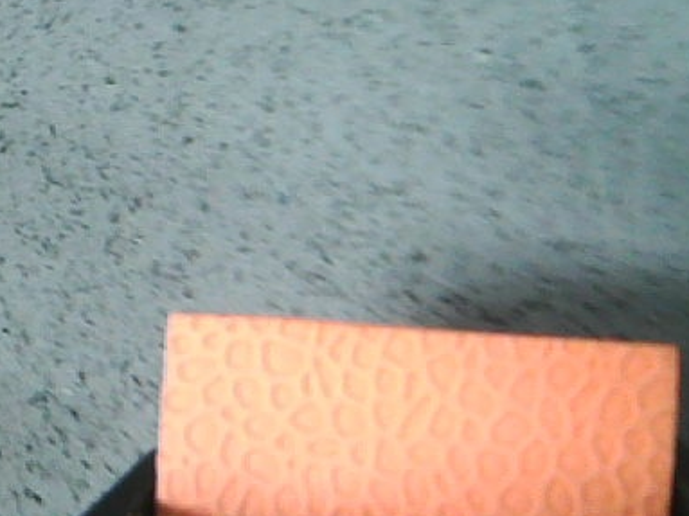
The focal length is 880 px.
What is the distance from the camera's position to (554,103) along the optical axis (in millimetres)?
209

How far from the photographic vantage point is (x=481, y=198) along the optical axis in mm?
210

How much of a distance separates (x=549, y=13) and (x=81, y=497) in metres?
0.166

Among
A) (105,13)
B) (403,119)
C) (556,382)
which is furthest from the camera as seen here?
(105,13)

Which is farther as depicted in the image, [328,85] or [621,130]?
[328,85]

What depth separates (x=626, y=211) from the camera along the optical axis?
199 mm

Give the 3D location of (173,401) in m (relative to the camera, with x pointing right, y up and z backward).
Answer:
(-0.019, -0.016, -0.099)

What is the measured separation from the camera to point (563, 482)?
0.093 metres

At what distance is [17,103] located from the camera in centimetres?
25.8

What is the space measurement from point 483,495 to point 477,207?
12.4cm

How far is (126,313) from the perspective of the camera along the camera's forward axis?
0.765 feet

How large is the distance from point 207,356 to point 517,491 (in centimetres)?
3.6

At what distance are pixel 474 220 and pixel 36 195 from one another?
122 millimetres

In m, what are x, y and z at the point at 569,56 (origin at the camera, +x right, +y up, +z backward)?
(0.054, 0.048, -0.211)

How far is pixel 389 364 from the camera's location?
95mm

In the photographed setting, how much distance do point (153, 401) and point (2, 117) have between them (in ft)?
0.314

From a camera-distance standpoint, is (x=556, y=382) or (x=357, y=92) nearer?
(x=556, y=382)

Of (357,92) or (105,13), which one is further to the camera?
(105,13)

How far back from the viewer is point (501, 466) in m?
0.093

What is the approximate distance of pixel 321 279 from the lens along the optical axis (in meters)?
0.219

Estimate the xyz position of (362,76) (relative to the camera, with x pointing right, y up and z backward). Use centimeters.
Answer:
(0.5, 4.6, -22.7)

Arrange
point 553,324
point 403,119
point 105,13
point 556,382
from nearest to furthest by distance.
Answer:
point 556,382 < point 553,324 < point 403,119 < point 105,13

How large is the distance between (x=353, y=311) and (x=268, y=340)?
11.8cm
